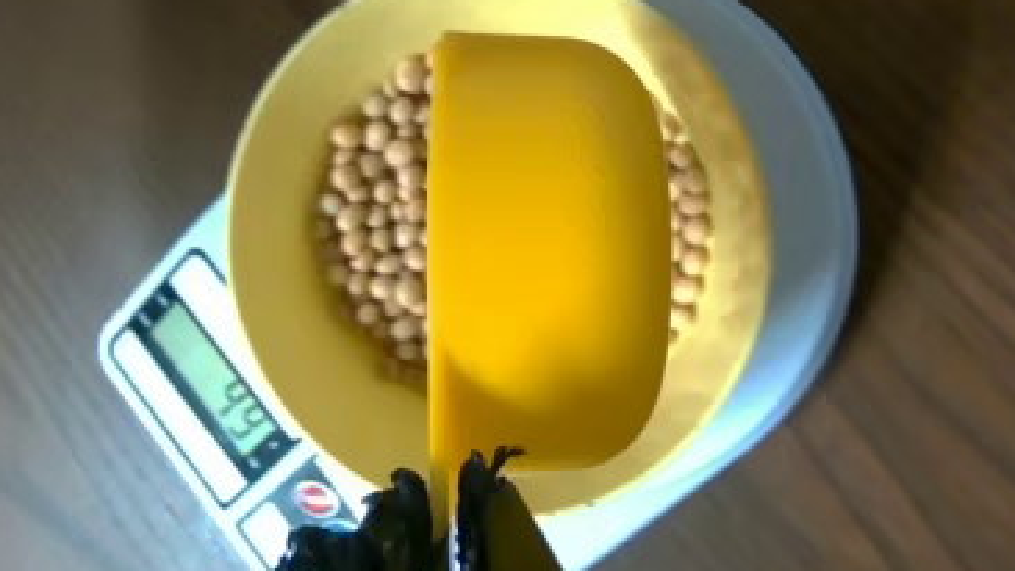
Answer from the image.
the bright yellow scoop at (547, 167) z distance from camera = 4.5 inches
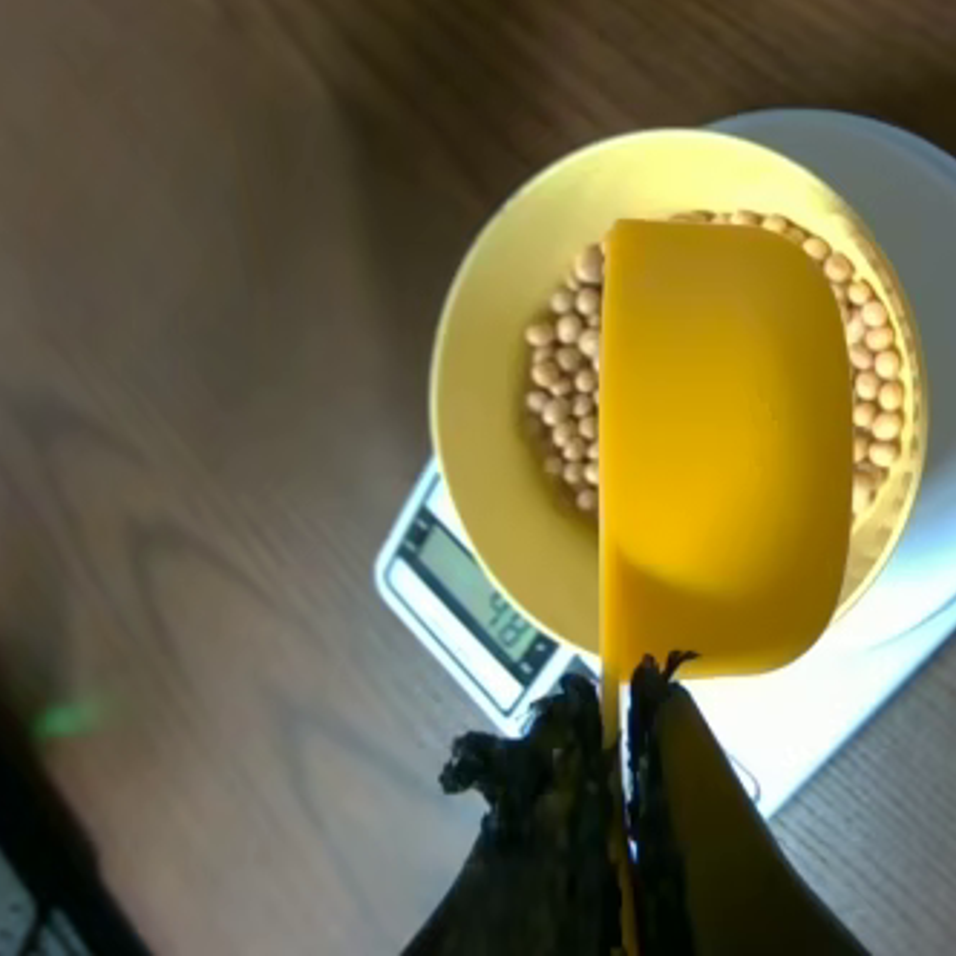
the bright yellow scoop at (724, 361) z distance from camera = 4.5 inches
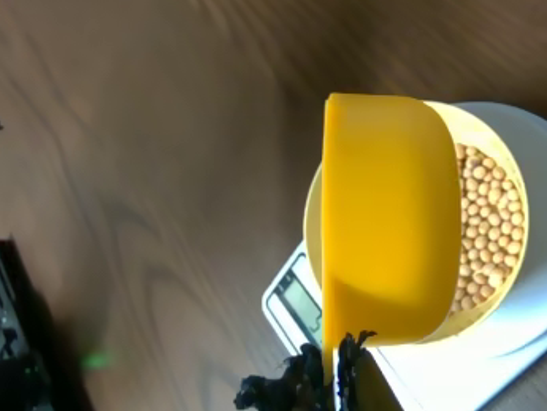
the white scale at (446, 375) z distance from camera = 11.3 inches
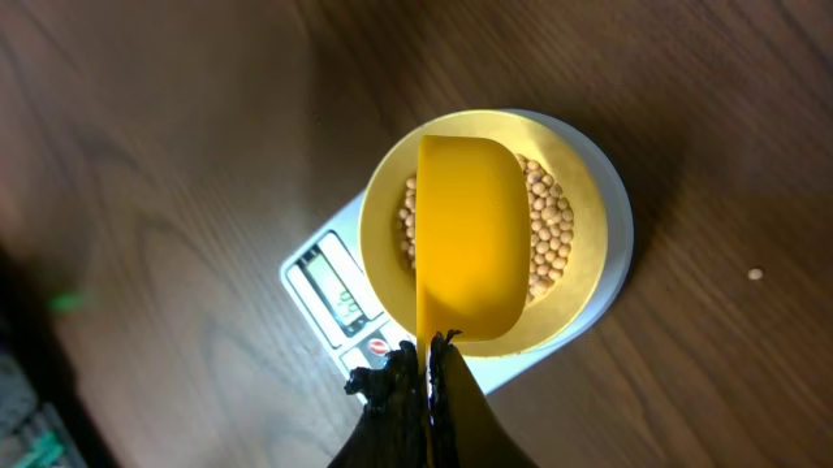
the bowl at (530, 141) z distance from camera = 8.2 inches
